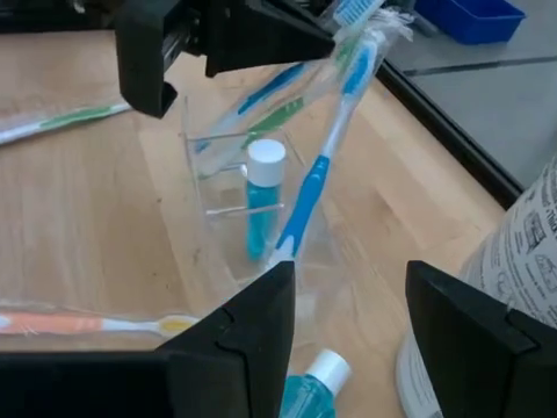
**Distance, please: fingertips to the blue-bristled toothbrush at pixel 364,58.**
Approx. 16.0 centimetres

